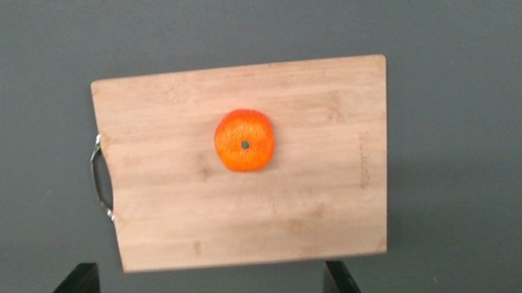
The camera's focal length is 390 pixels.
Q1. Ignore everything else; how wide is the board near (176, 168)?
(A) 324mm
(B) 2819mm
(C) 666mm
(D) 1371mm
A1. A

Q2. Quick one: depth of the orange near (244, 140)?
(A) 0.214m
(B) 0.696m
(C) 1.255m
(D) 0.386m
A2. D

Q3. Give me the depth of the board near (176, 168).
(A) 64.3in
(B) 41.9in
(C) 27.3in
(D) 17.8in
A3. D

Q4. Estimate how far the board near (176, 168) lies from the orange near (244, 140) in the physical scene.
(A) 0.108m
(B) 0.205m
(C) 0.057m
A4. A

